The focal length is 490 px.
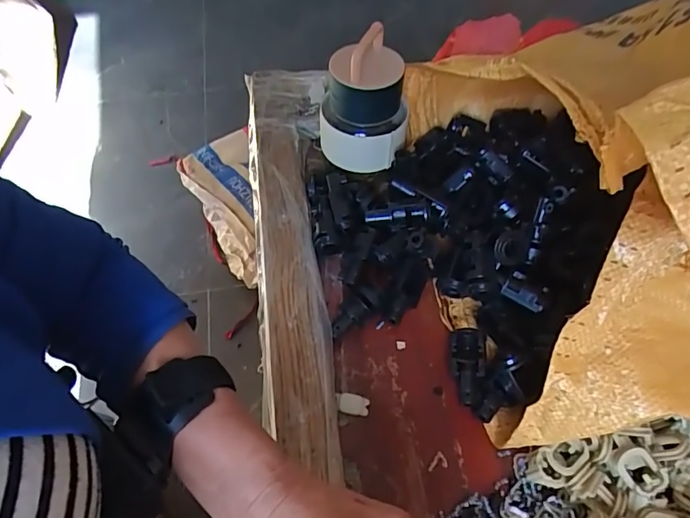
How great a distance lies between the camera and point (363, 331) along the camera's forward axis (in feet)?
1.244

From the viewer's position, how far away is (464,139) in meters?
0.488

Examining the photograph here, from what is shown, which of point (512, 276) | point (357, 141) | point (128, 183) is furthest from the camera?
point (128, 183)

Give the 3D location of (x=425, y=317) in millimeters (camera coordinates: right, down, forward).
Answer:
(63, 46, 384)

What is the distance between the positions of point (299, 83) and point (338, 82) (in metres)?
0.178

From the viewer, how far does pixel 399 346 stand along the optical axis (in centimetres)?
37.2

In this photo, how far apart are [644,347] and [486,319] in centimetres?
11.7

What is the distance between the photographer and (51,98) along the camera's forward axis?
1.758 metres

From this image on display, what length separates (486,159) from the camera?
16.42 inches

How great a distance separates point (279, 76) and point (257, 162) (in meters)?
0.124

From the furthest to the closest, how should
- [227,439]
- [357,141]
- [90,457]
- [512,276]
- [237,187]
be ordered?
[237,187]
[357,141]
[512,276]
[227,439]
[90,457]

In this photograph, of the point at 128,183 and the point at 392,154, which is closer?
the point at 392,154

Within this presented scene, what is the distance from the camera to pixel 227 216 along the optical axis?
116.2cm

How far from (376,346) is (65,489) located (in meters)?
0.227

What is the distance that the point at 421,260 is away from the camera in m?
0.402

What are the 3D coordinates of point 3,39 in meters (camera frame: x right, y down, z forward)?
(-1.122, -0.719, 1.604)

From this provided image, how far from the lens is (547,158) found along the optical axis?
1.410 feet

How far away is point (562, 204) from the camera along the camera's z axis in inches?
15.08

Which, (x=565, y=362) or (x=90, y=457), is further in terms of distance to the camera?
(x=565, y=362)

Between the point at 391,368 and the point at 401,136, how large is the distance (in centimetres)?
20.1

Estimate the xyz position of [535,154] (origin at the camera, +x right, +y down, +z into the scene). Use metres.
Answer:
(0.169, -0.093, 0.433)

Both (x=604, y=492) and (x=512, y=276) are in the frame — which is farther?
(x=512, y=276)

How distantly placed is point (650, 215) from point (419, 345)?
0.180 meters
